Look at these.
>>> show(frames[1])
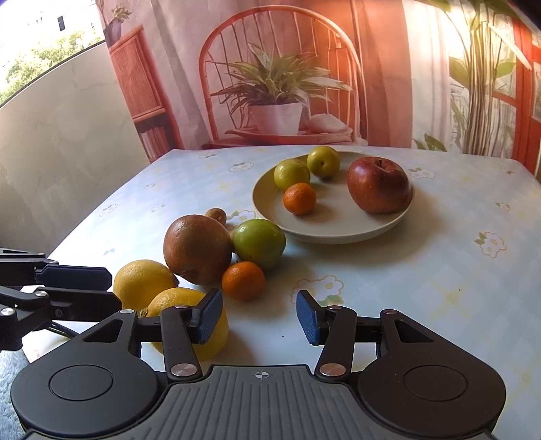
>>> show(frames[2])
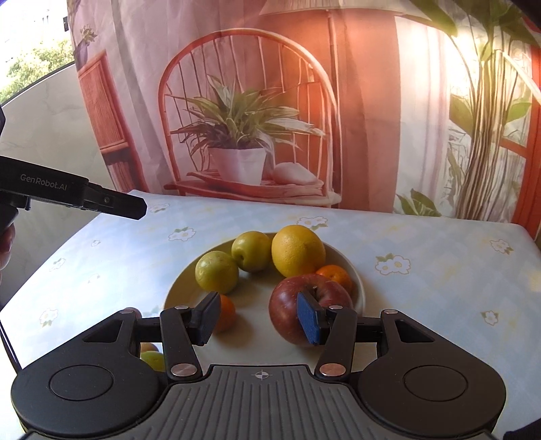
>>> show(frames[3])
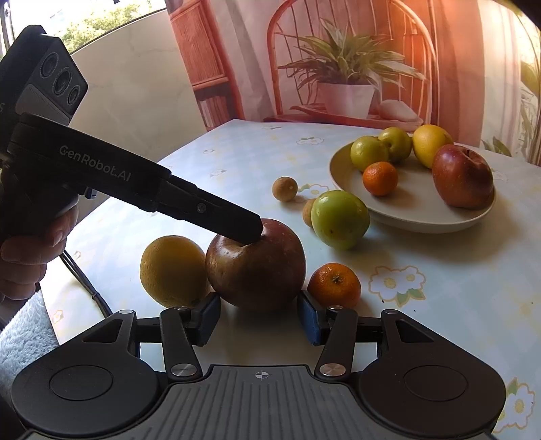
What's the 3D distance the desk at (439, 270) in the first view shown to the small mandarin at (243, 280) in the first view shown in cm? Approximately 17.8 centimeters.
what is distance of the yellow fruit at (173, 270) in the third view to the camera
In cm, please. I'd say 16.7 centimeters.
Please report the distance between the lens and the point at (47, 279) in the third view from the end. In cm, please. Its depth is about 13.0 centimeters.
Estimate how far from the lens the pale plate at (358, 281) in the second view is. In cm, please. Approximately 22.1 centimeters.
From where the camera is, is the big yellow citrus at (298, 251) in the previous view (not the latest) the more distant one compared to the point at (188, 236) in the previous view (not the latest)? No.
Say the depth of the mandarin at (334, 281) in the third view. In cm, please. It's roughly 15.4 centimeters from the lens.
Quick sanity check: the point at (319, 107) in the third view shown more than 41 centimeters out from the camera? Yes.
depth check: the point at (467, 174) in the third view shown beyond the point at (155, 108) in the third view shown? No.
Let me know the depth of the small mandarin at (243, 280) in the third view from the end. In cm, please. 20.0 centimeters, roughly.
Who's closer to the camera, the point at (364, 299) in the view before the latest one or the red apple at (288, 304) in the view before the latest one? The red apple at (288, 304) in the view before the latest one.
